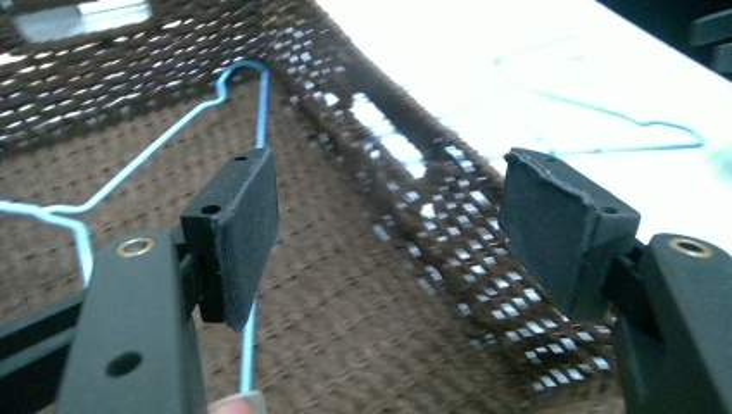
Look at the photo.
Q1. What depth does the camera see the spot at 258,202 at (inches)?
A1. ~3.8 inches.

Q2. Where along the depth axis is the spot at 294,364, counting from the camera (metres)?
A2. ~0.227 metres.

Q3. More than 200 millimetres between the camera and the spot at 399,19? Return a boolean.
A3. True

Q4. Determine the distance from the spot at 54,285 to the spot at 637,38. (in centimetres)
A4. ~71.7 centimetres.

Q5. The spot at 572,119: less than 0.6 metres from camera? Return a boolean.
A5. True

